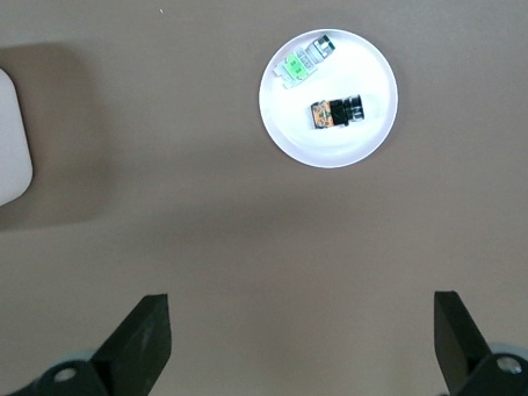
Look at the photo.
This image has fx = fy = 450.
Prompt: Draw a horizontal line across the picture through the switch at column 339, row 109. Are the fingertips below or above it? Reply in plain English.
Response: The fingertips appear below the switch at column 339, row 109 in the picture.

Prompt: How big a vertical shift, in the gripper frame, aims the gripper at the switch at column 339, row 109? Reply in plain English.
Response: Looks like 0.046 meters up.

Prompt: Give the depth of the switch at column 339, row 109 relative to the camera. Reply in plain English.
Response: Around 0.600 meters.

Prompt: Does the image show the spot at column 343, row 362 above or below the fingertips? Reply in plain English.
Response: The spot at column 343, row 362 appears below the fingertips in the image.

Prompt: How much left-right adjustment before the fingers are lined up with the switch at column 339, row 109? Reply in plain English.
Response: About 0.026 meters to the right, I think.

